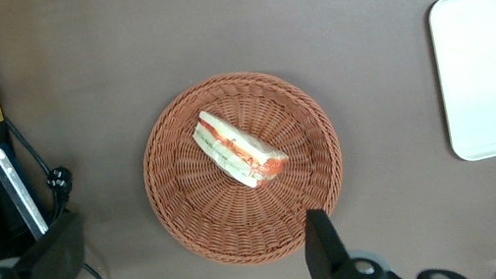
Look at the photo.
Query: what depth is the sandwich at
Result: 20.1in
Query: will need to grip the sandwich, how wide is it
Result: 2.3in
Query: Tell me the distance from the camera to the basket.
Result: 24.1in
